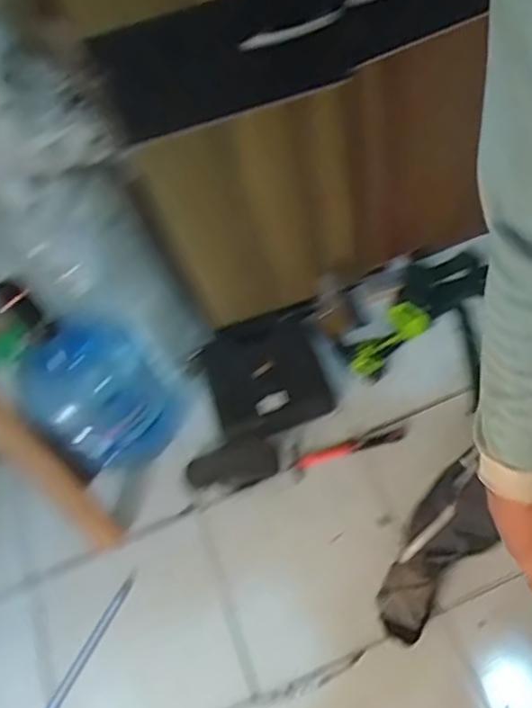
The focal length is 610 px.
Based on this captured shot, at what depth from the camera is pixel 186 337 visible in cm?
149.7

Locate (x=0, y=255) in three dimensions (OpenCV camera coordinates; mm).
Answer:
(-524, -195, 1225)

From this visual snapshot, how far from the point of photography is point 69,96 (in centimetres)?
100.2

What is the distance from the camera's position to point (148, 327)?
1397mm

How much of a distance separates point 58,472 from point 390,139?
102.0cm

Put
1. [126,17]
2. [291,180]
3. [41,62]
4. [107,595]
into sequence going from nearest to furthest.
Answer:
1. [126,17]
2. [41,62]
3. [291,180]
4. [107,595]

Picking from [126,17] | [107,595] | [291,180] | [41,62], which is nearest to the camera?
[126,17]

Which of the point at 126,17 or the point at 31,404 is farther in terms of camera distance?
the point at 31,404

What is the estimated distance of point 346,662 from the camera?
1.227 metres

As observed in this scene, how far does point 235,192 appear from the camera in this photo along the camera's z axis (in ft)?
3.920

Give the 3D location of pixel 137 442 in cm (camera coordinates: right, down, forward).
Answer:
(-29.1, 19.9, 142.1)

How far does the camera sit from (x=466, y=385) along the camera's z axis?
1.434 meters

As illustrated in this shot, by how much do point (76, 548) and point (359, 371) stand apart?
75.1cm

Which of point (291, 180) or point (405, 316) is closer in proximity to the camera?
point (291, 180)

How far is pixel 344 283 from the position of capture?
1524mm

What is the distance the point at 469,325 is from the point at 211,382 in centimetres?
65.1

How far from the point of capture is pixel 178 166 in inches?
42.25

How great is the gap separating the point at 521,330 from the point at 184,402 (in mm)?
1084

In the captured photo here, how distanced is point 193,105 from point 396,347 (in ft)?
2.587

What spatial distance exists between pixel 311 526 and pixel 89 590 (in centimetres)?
50.6

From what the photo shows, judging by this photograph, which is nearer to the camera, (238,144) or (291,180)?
(238,144)

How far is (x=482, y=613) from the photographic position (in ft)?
4.034

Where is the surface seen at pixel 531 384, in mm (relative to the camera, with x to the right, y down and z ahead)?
(213, 25, 488)
